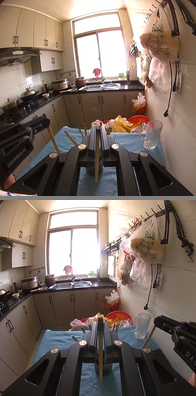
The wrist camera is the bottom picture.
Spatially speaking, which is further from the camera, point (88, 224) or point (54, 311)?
point (88, 224)

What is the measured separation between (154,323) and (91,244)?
2.053 m

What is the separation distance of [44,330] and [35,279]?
96.9cm

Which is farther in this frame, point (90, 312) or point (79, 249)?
point (79, 249)

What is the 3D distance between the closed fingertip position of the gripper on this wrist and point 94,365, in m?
0.268

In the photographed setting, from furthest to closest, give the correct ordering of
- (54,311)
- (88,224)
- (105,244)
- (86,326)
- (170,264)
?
(88,224), (54,311), (105,244), (86,326), (170,264)

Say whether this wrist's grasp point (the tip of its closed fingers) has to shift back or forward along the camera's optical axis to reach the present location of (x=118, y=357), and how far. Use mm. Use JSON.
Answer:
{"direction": "back", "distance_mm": 65}

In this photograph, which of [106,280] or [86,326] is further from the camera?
[106,280]

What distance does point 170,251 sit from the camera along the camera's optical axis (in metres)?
0.390

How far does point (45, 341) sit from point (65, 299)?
40.33 inches

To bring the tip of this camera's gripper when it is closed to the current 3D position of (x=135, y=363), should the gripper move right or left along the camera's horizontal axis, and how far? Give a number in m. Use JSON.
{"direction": "right", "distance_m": 0.023}

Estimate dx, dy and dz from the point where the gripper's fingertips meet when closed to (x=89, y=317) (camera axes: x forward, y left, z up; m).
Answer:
(0.863, 0.092, -0.179)

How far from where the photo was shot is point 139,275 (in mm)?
658

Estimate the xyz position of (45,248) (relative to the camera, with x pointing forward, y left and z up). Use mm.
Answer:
(1548, 1134, 1063)

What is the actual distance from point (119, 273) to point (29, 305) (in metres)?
1.406

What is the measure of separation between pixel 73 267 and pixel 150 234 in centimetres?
175.0

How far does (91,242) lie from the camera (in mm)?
1755

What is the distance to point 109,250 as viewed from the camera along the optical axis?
4.204 feet

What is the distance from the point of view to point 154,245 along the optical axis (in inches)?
16.13

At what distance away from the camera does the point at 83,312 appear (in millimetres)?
1572

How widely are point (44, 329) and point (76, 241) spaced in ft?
6.364

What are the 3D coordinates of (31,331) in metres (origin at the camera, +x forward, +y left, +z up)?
(1.123, 1.063, -0.519)

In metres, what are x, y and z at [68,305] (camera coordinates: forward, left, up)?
(1.480, 0.482, -0.114)

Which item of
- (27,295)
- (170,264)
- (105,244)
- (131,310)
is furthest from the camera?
(105,244)

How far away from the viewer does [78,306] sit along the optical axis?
4.969 feet

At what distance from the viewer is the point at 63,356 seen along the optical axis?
0.064 m

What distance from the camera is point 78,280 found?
1797 millimetres
